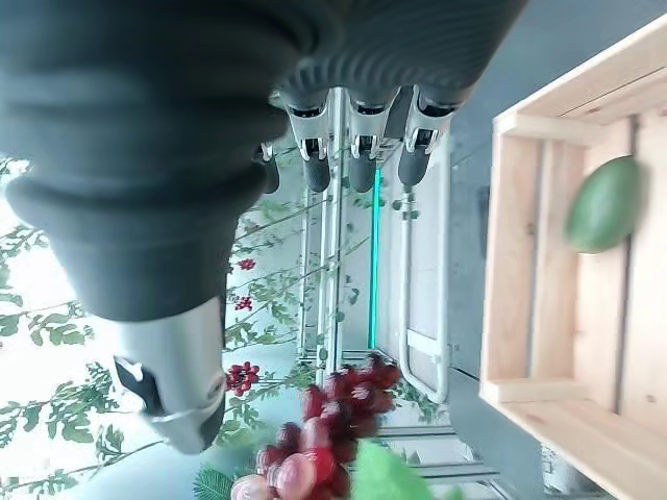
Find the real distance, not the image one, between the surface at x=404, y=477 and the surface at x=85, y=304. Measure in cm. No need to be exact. I get 19 cm.
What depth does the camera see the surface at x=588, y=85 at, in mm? Estimated at 316 mm.
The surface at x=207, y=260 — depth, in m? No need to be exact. The camera is 0.07 m from the surface at x=207, y=260.
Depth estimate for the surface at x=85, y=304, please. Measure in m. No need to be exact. Its depth is about 0.07 m.
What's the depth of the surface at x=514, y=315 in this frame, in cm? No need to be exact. 42 cm or so.
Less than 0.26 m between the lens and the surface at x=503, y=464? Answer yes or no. No.
